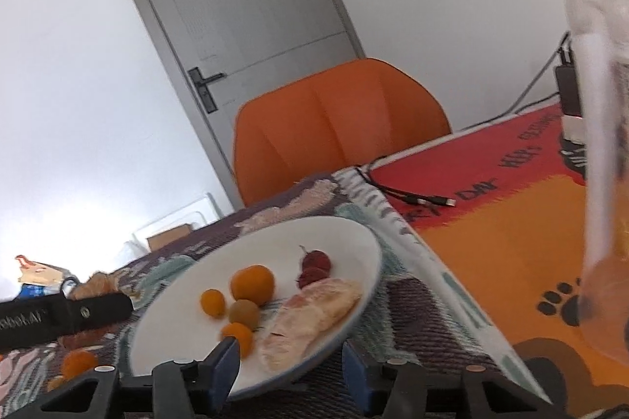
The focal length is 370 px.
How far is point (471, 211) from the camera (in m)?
0.31
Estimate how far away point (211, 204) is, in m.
1.75
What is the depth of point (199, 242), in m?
0.51
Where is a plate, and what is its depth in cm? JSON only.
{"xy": [179, 340], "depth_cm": 28.8}
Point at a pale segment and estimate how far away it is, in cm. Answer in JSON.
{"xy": [310, 320], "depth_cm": 23.5}
